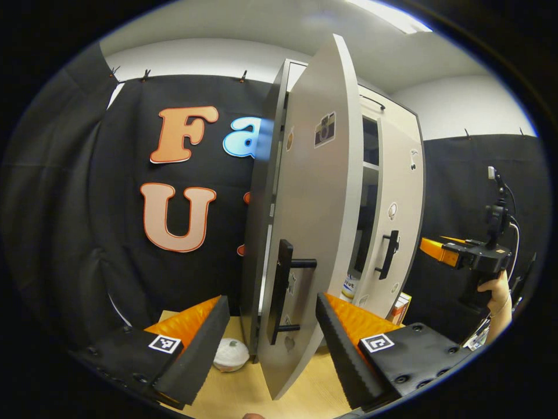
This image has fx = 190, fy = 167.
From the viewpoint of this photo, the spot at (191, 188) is 664 millimeters away.
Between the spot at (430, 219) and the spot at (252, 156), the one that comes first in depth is the spot at (252, 156).
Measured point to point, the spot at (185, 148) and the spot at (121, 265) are 660 millimeters apart.
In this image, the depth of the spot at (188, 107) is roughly 637 millimeters.
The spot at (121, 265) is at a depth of 569 millimeters.
